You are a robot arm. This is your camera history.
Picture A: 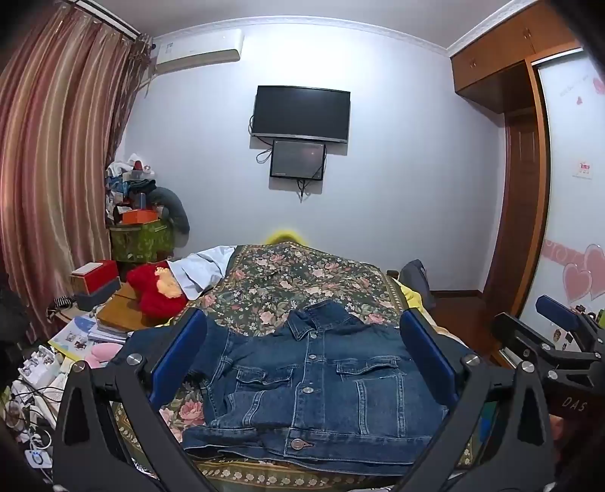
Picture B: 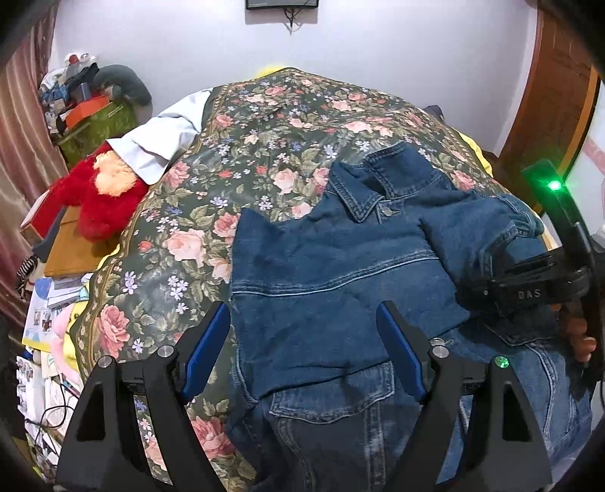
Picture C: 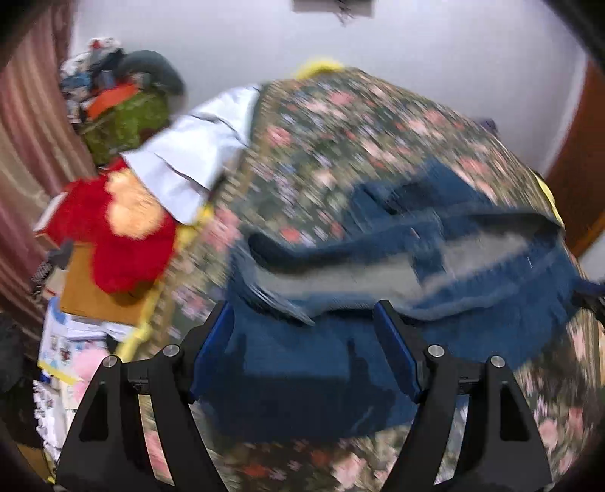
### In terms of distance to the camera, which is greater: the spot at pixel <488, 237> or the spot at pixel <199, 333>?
The spot at pixel <488, 237>

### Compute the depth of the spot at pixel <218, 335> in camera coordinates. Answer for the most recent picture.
0.09 metres

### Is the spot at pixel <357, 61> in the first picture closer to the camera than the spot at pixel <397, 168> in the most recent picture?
No

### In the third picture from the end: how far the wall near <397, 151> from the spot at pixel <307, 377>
1.83 metres

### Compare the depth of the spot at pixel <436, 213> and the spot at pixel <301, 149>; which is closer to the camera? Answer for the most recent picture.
The spot at pixel <436, 213>

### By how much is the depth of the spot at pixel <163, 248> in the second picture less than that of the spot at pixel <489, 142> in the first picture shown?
1.38 metres

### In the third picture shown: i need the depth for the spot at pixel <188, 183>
0.37 metres

